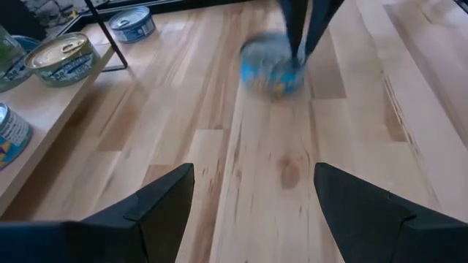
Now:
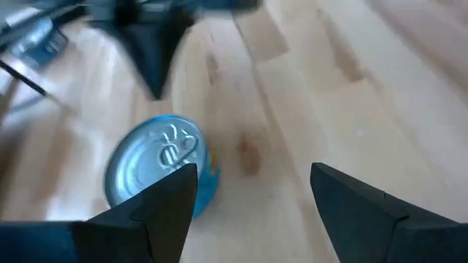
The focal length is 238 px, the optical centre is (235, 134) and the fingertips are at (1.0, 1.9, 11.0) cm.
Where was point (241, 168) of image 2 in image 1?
[280, 181]
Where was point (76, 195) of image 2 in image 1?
[136, 158]
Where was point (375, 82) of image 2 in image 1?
[415, 147]
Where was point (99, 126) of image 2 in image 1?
[168, 105]
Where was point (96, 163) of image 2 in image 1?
[158, 136]
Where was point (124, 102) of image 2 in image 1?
[193, 93]
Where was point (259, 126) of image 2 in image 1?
[304, 151]
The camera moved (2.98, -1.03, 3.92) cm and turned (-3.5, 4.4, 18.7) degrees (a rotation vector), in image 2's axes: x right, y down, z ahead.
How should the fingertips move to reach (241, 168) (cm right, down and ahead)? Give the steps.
In image 1: (280, 181)
Lens distortion: small
Without the rotation = (280, 181) rotated by (3.5, -4.4, -18.7) degrees = (271, 152)
Shift in x = 271 - 241 = 30 px
Pixels from centre = 271 - 235 = 36 px
Depth = (focal length * move right - pixels from centre * move ahead) / shift = (238 * 2.98 - 36 * 3.92) / 30 = (709.24 - 141.12) / 30 = 568.12 / 30 = 18.9 cm
Right of the camera = (x - centre x) * depth / focal length = (241 - 235) * 18.9 / 238 = 0.5 cm
Down from the camera = (y - centre y) * depth / focal length = (168 - 134) * 18.9 / 238 = 2.7 cm
From the fingertips = (right, down, depth) - fingertips = (0.5, 2.7, 18.9) - (1.0, 1.9, 11.0) = (-0.5, 0.8, 7.9) cm
Between the fingers? no
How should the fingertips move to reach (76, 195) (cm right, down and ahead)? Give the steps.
In image 1: (136, 158)
Lens distortion: small
Without the rotation = (136, 158) rotated by (3.5, -4.4, -18.7) degrees = (126, 178)
Shift in x = 126 - 76 = 50 px
Pixels from centre = 126 - 235 = -109 px
Depth = (focal length * move right - pixels from centre * move ahead) / shift = (238 * 2.98 - (-109) * 3.92) / 50 = (709.24 - (-427.28)) / 50 = 1136.52 / 50 = 22.7 cm
Right of the camera ~ -15.4 cm
Down from the camera ~ 6.0 cm
From the fingertips = (right, down, depth) - fingertips = (-15.4, 6.0, 22.7) - (1.0, 1.9, 11.0) = (-16.4, 4.1, 11.7) cm
Between the fingers? no
